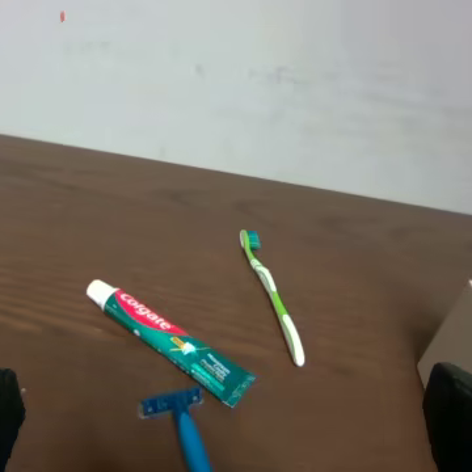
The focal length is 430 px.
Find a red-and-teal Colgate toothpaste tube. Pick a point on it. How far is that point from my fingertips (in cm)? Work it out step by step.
Where the fingertips would meet: pixel (209, 387), depth ~ 9.5 cm
Red-and-teal Colgate toothpaste tube: pixel (226, 379), depth ~ 29.2 cm
Ahead = object depth - fingertip depth = 29.2 - 9.5 = 19.7 cm
Right of the fingertips ~ 0.9 cm
Down from the fingertips ~ 6.4 cm
Total distance = sqrt(ahead**2 + right**2 + down**2) = sqrt(19.7**2 + 0.9**2 + 6.4**2) = 20.7 cm
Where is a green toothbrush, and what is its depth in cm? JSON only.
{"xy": [249, 237], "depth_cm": 45.3}
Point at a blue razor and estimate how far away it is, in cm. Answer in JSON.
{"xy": [173, 401], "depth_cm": 28.0}
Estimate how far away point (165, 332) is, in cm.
31.1
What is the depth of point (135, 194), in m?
0.516
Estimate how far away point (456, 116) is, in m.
0.558
